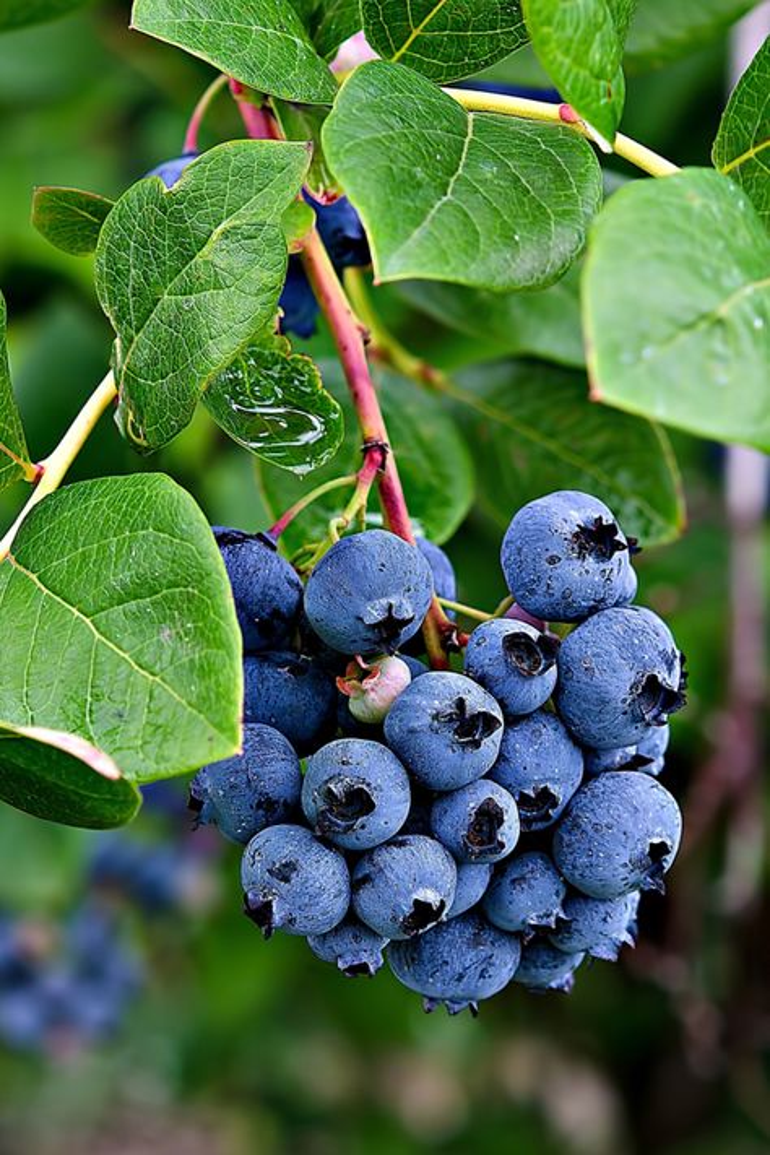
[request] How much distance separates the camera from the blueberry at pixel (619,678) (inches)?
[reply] around 8.6 inches
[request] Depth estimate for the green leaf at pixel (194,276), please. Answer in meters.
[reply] around 0.222 meters
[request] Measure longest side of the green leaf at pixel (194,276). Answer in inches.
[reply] around 1.4 inches
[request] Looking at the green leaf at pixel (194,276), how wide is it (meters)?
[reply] around 0.020 meters
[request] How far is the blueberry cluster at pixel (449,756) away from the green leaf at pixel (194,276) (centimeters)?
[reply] around 5.9 centimeters
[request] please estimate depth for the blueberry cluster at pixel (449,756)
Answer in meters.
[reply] around 0.213 meters
